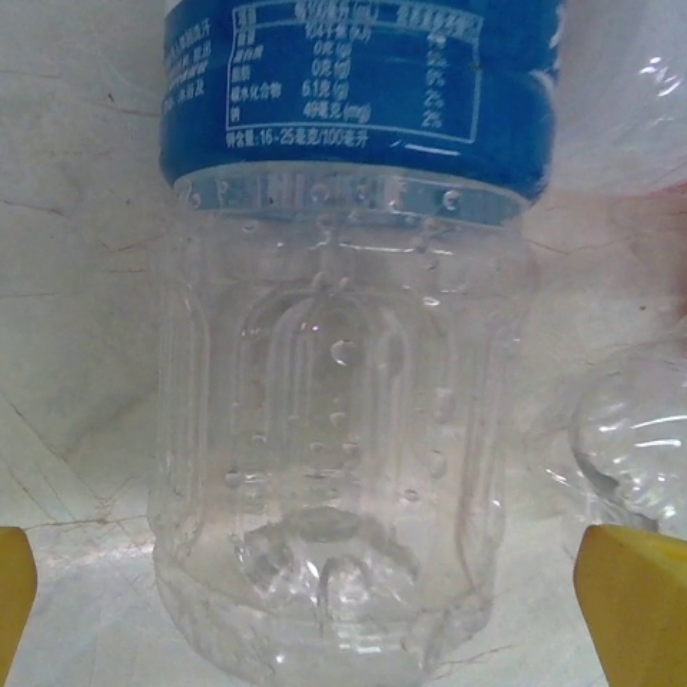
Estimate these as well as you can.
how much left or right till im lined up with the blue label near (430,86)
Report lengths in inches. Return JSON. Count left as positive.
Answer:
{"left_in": -0.6}
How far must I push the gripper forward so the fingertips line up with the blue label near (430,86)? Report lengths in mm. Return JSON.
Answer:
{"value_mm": 5}
